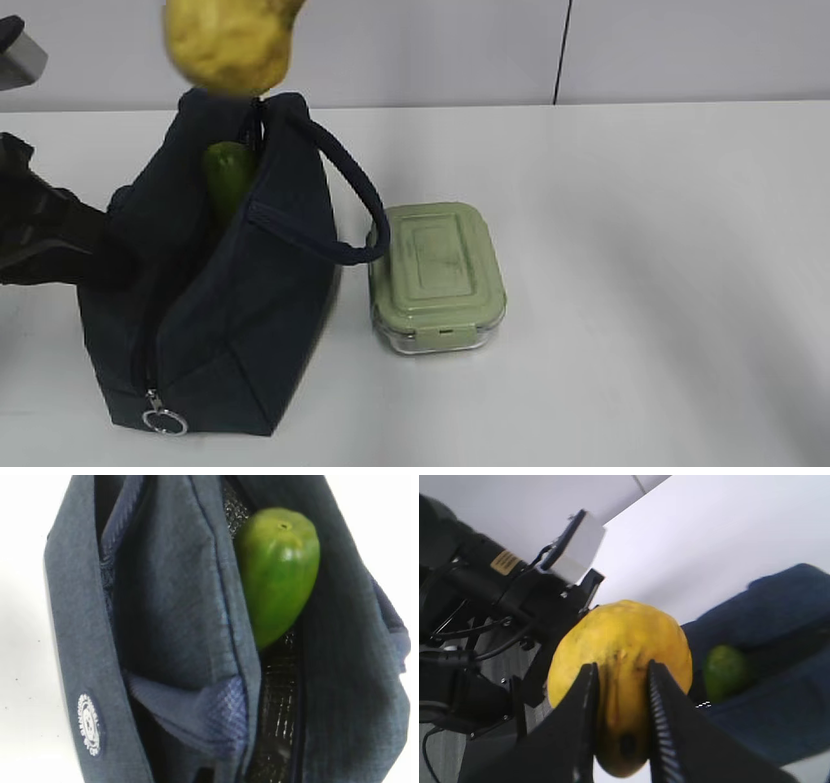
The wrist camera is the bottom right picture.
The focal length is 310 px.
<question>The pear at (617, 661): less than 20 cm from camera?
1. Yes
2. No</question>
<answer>1</answer>
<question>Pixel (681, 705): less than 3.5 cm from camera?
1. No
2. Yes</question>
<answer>1</answer>
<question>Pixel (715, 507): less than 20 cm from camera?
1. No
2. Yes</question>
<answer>1</answer>
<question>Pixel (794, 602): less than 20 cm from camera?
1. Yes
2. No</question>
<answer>2</answer>
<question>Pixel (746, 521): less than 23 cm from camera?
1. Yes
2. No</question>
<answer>2</answer>
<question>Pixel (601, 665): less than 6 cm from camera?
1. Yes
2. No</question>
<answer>2</answer>
